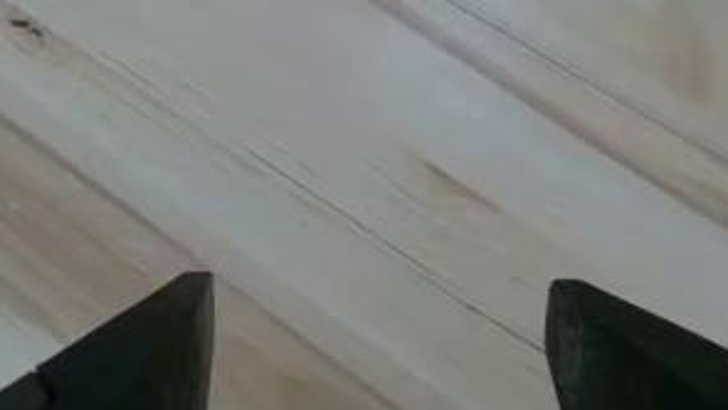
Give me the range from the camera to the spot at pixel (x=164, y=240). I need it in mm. 203
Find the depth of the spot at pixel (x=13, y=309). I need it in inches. 8.2
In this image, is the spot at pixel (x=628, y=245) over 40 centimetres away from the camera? No
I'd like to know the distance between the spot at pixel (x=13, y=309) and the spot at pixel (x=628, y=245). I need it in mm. 156
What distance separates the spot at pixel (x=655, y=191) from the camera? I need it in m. 0.186
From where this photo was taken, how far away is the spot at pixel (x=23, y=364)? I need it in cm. 20.8
